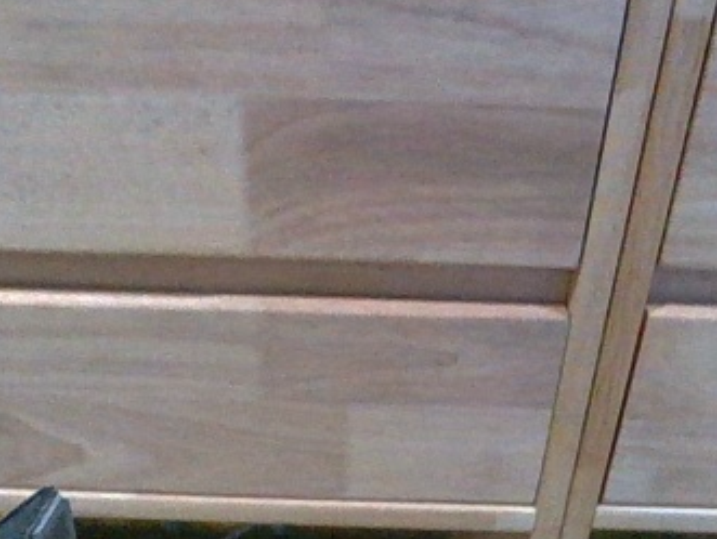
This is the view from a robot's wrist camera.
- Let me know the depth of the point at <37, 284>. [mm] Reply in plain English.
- In camera coordinates, the point at <37, 284> has a depth of 443 mm.
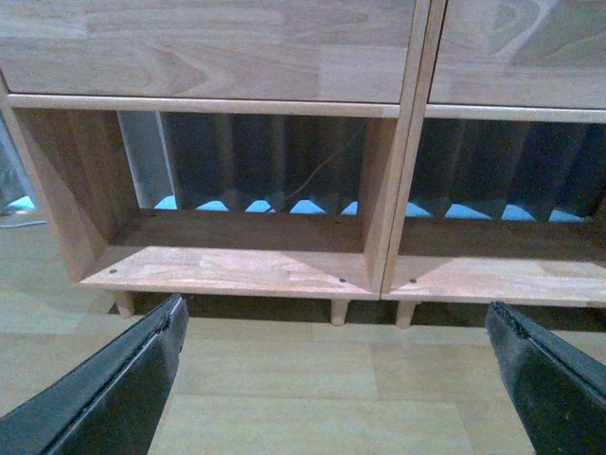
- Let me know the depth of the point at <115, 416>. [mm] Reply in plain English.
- In camera coordinates, the point at <115, 416> has a depth of 71 mm.
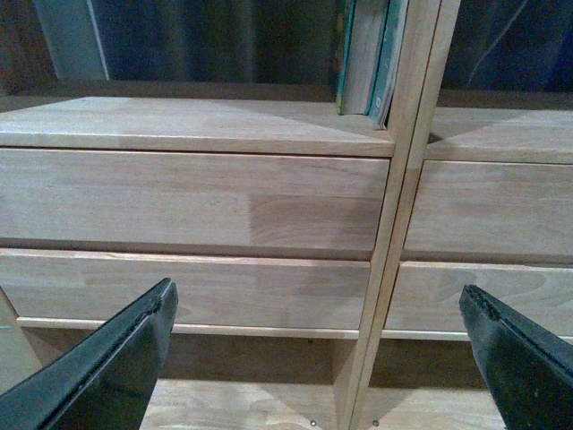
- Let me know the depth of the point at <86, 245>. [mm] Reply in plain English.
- In camera coordinates, the point at <86, 245> has a depth of 492 mm.
